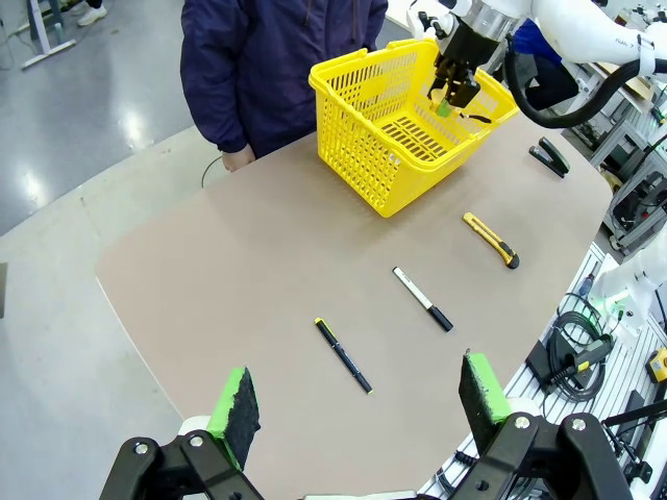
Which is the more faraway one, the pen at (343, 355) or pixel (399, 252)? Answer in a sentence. Measured from the camera, the farther of the pen at (343, 355) and pixel (399, 252) is pixel (399, 252).
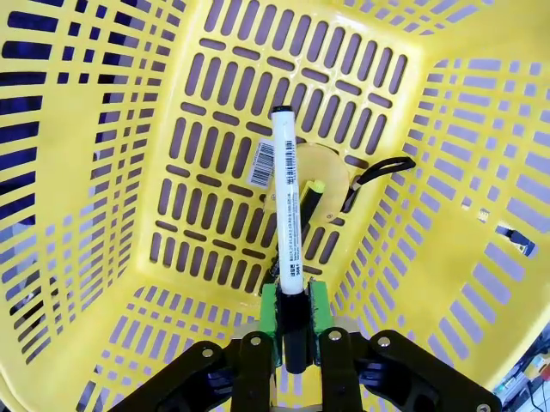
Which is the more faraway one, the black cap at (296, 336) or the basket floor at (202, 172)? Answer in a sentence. Measured from the camera, the farther of the black cap at (296, 336) and the basket floor at (202, 172) is the basket floor.
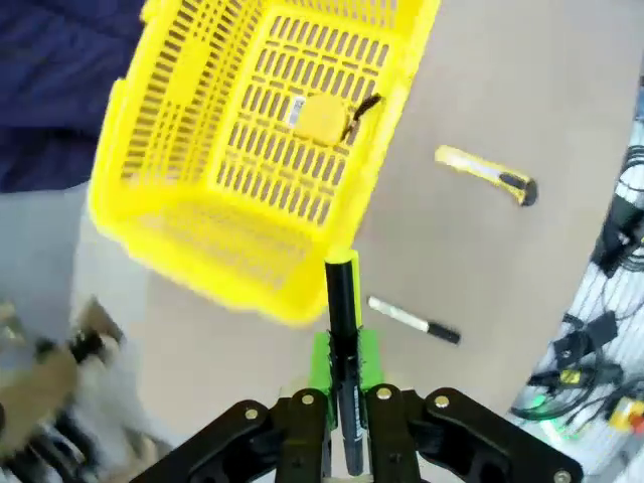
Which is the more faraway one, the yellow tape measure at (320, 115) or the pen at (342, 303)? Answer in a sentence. Measured from the camera, the farther of the yellow tape measure at (320, 115) and the pen at (342, 303) is the yellow tape measure.
